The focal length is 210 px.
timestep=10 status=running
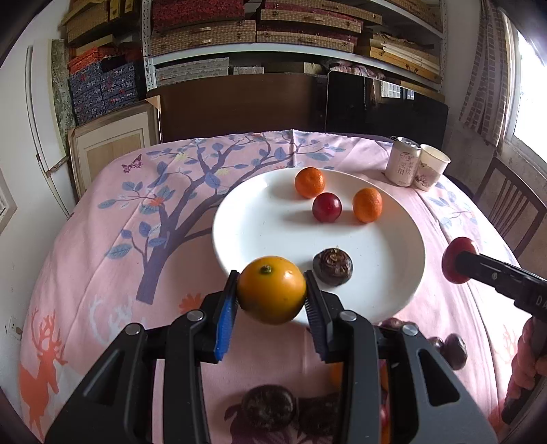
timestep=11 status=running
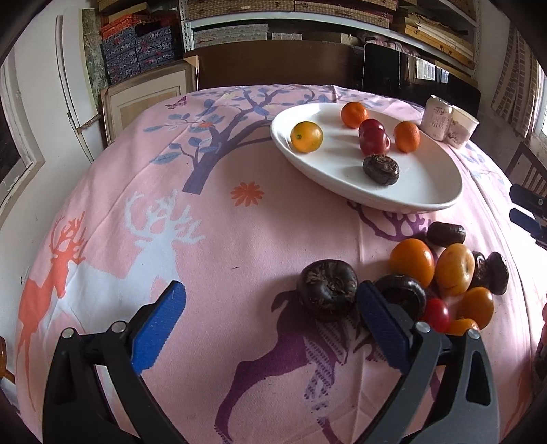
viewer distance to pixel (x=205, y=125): 31.5 cm
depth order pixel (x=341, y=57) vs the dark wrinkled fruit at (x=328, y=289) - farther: pixel (x=341, y=57)
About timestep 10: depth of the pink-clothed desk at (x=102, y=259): 21.2 cm
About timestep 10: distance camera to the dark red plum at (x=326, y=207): 25.2 cm
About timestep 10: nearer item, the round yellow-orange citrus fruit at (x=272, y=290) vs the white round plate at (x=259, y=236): the round yellow-orange citrus fruit
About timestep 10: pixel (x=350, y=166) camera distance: 40.2 cm
